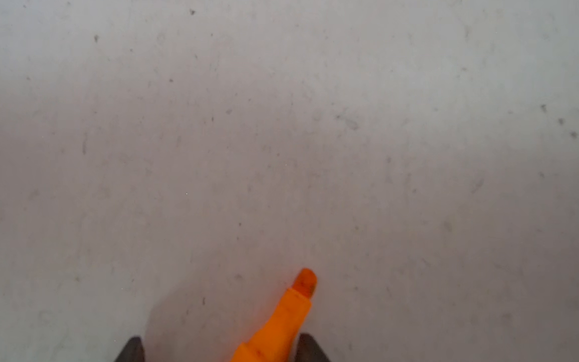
Q: Is it the case that the point at column 123, row 44 lies farther from the camera than the point at column 555, row 83? Yes or no?
A: no
Q: is the camera less than 200 mm away from the point at column 347, row 168
Yes or no?
A: yes
Q: Quick one: depth of the point at column 416, row 82? Report lengths in mm.
A: 127 mm
